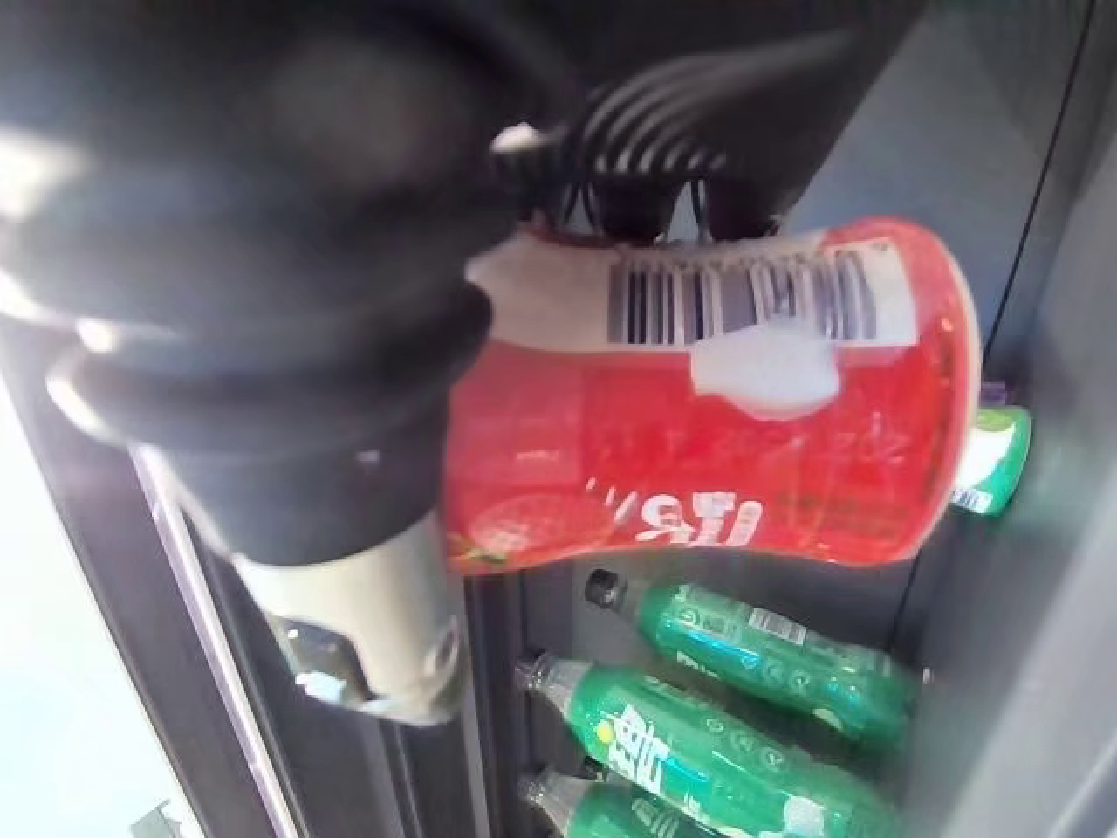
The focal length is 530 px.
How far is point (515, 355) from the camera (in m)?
0.074
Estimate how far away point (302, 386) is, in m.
0.049
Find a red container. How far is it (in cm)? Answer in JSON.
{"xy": [698, 437], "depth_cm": 7.8}
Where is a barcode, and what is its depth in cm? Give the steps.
Pixel: (761, 299)
Opposite edges: (609, 297), (906, 292)
Size in the image = √((906 - 609)² + (297 - 292)²) = 297 px
Real size ≈ 4.1 cm
Distance from the camera = focal length × real size / size in the image = 530 × 4.1 / 297 = 7.3 cm
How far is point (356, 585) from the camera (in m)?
0.064
